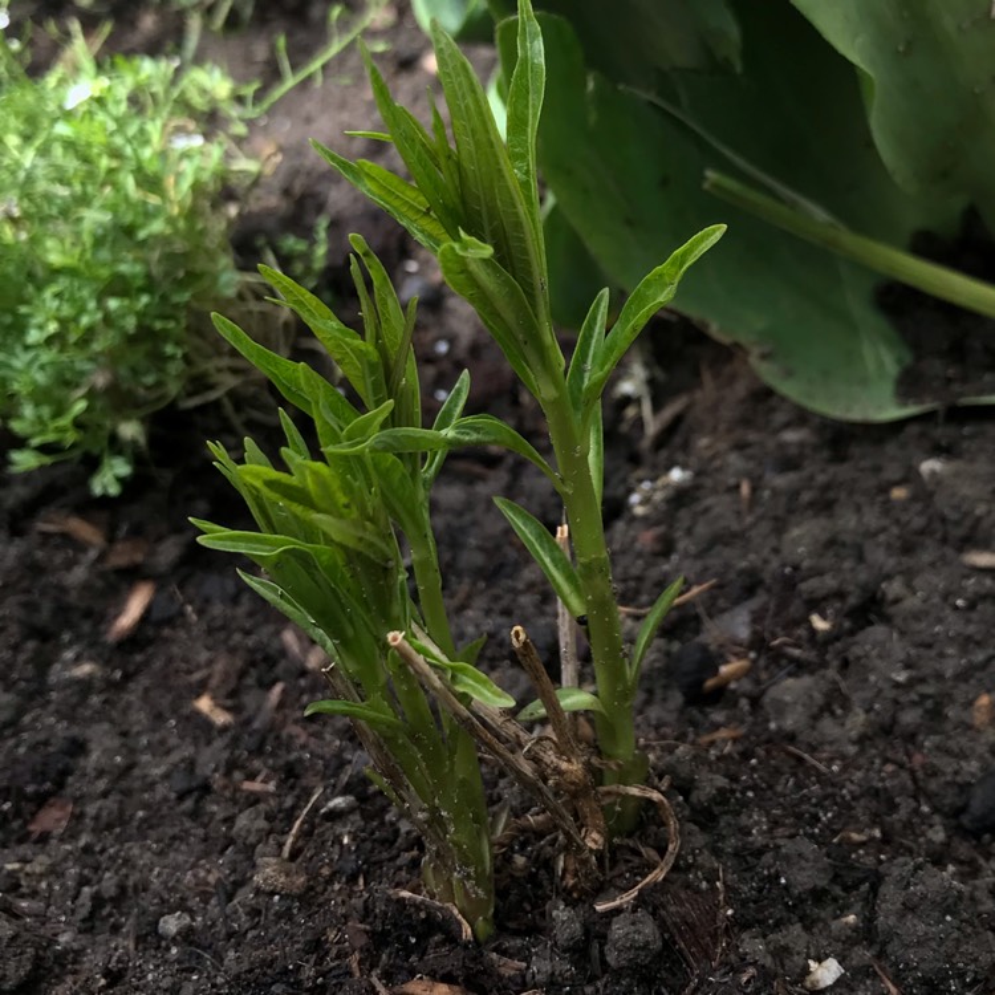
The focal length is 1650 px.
Find the true width of the lance-shaped leaf located at [488, 175]. Give it in cm.
Roughly 1.3 centimetres
Of the broad green leaf located at [754, 258] and the twig in soil located at [491, 740], which is a longer way from the camera?
The broad green leaf
From end to end, how long is the lance-shaped leaf located at [488, 175] (cm)?
Roughly 5.0 centimetres
Which is nearer to the camera, would you say: the lance-shaped leaf located at [488, 175] or the dry leaf fragment located at [73, 530]?
The lance-shaped leaf
